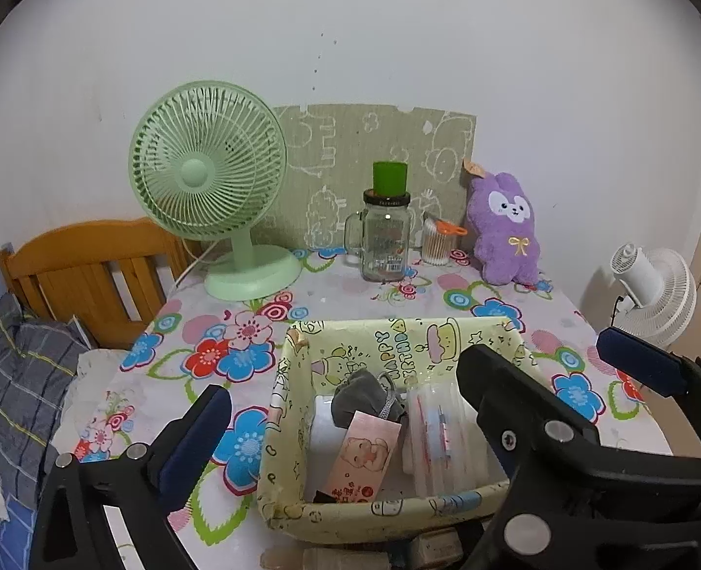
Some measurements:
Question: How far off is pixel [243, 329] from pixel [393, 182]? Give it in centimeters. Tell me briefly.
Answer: Measured in 3D, the distance from pixel [393, 182] to pixel [243, 329] is 29.7 centimeters.

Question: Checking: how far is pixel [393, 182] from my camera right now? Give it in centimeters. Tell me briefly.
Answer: The z-distance from the camera to pixel [393, 182] is 42.0 centimeters.

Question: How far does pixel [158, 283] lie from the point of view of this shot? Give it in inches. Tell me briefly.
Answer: Seen from the camera, pixel [158, 283] lies at a depth of 24.6 inches.

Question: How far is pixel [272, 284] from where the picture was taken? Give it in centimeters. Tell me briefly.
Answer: Pixel [272, 284] has a depth from the camera of 47.2 centimeters.

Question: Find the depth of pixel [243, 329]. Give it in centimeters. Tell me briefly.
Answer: Pixel [243, 329] appears at a camera distance of 38.8 centimeters.

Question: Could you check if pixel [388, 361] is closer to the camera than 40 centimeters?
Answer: Yes.

